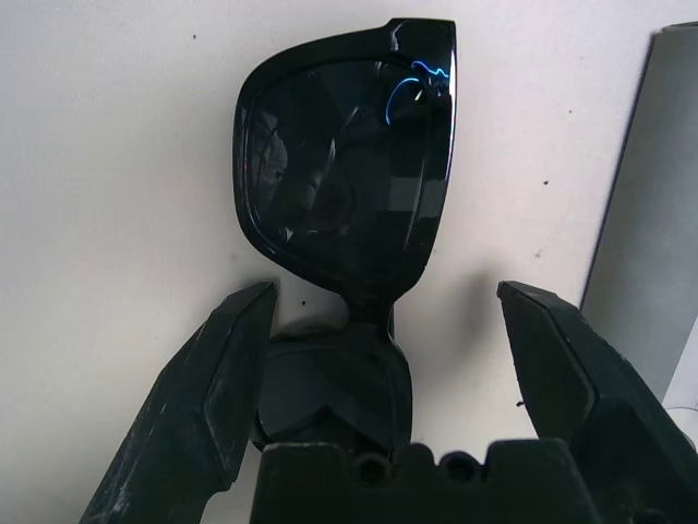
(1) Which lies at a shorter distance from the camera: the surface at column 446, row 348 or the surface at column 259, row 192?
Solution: surface at column 259, row 192
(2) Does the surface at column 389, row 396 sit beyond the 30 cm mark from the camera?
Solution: Nope
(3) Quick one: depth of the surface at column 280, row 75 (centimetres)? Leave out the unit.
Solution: 10.8
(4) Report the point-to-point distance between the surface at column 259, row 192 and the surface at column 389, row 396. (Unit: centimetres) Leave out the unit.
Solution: 7.5
